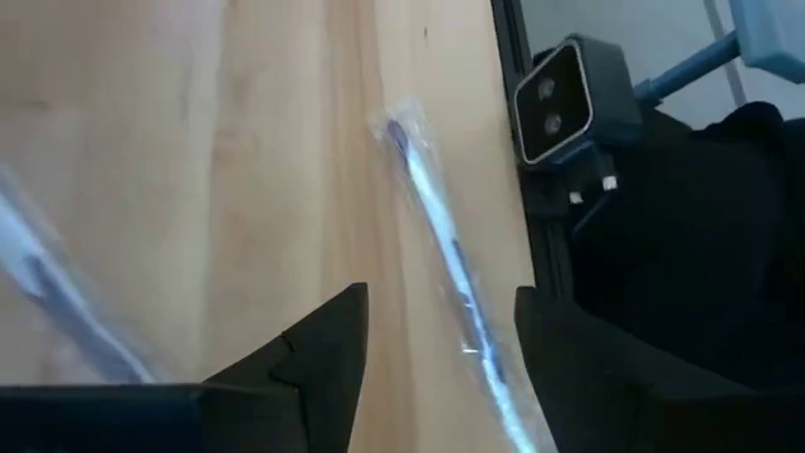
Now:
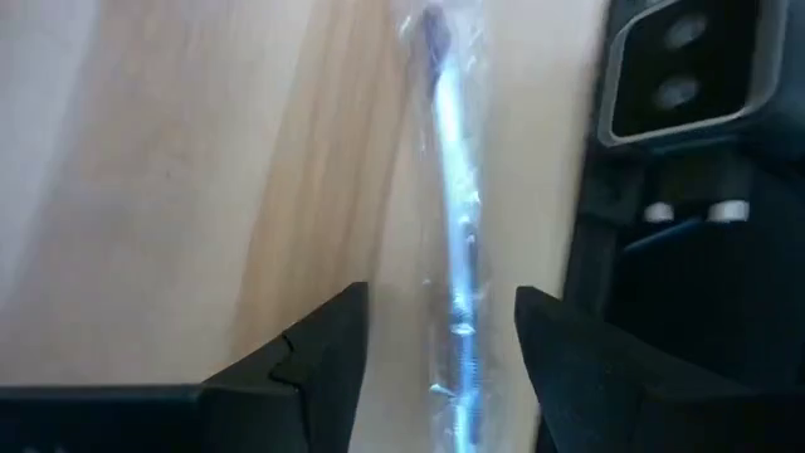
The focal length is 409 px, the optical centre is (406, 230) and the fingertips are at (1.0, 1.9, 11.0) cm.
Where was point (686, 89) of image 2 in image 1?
[556, 121]
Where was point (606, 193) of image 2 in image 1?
[541, 198]
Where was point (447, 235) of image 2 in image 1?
[441, 250]
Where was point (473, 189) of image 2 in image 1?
[448, 217]
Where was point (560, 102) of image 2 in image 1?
[491, 149]
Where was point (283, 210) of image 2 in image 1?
[336, 260]
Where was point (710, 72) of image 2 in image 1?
[565, 108]
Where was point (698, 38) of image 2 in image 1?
[553, 91]
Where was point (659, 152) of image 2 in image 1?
[560, 163]
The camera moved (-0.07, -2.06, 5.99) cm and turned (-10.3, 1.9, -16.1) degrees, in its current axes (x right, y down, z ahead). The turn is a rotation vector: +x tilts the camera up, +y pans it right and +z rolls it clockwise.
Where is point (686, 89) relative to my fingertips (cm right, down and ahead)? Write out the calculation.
Same point in image 1: (556, 121)
Lens distortion: small
With the camera's turn undone = (556, 121) rotated by (10.3, -1.9, 16.1) degrees = (585, 88)
Shift in x = 585 − 686 = -101 px
Pixels from centre = 585 − 406 = 179 px
Depth = (focal length × move right − pixels from centre × move ahead) / shift = (409 × (-0.07) − 179 × 5.99) / (-101) = (-28.63 − 1072.21) / (-101) = -1100.84 / (-101) = 10.9 cm
Right of the camera = (x − centre x) × depth / focal length = (686 − 406) × 10.9 / 409 = 7.5 cm
Down from the camera = (y − centre y) × depth / focal length = (89 − 230) × 10.9 / 409 = -3.8 cm
From the fingertips = (right, down, depth) − fingertips = (7.5, -3.8, 10.9) − (1.0, 1.9, 11.0) = (6.5, -5.7, -0.1) cm
Between the fingers? no
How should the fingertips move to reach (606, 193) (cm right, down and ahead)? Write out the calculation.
Same point in image 1: (541, 198)
Lens distortion: small
With the camera's turn undone = (541, 198) rotated by (10.3, -1.9, 16.1) degrees = (543, 162)
Shift in x = 543 − 606 = -63 px
Pixels from centre = 543 − 406 = 137 px
Depth = (focal length × move right − pixels from centre × move ahead) / shift = (409 × (-0.07) − 137 × 5.99) / (-63) = (-28.63 − 820.63) / (-63) = -849.26 / (-63) = 13.5 cm
Right of the camera = (x − centre x) × depth / focal length = (606 − 406) × 13.5 / 409 = 6.6 cm
Down from the camera = (y − centre y) × depth / focal length = (193 − 230) × 13.5 / 409 = -1.2 cm
From the fingertips = (right, down, depth) − fingertips = (6.6, -1.2, 13.5) − (1.0, 1.9, 11.0) = (5.6, -3.1, 2.5) cm
Between the fingers? no
